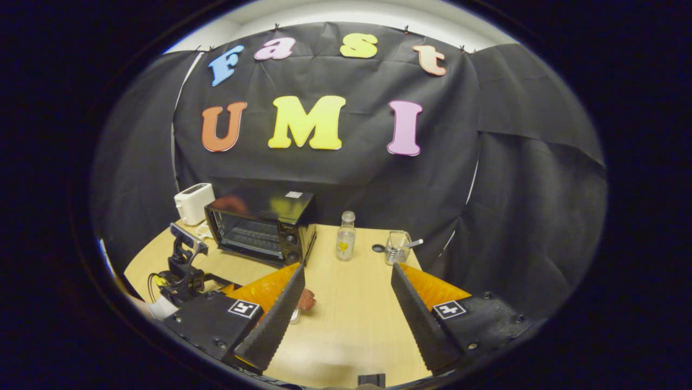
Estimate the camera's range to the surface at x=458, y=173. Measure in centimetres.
approx. 75.6 centimetres
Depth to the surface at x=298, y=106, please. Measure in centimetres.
approx. 68.1 centimetres
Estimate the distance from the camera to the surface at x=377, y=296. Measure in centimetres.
approx. 40.6 centimetres
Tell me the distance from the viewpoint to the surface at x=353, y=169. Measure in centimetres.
approx. 78.3 centimetres
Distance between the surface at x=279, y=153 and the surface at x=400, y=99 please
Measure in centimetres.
approx. 64.5 centimetres
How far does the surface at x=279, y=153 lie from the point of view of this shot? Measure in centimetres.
approx. 75.7 centimetres
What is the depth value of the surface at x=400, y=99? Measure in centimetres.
approx. 65.7 centimetres
